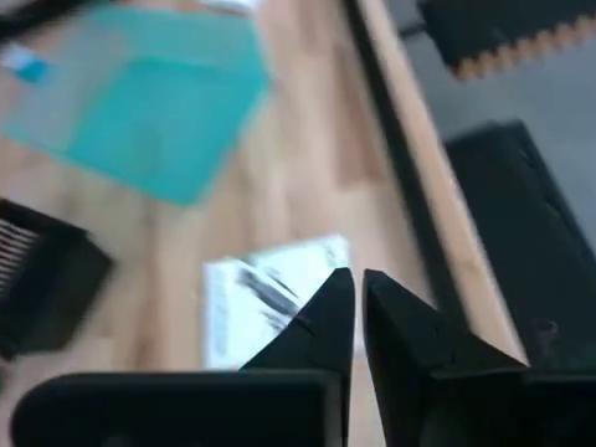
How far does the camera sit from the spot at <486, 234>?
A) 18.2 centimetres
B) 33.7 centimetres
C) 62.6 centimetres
C
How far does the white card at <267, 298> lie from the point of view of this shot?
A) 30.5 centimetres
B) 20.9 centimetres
A
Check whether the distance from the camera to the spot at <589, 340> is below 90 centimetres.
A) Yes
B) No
A
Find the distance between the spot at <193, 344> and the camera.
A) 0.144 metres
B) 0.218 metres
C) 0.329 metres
C
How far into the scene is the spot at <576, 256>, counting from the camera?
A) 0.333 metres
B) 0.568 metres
B
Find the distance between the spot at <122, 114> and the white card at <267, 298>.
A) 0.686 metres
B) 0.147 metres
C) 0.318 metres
C
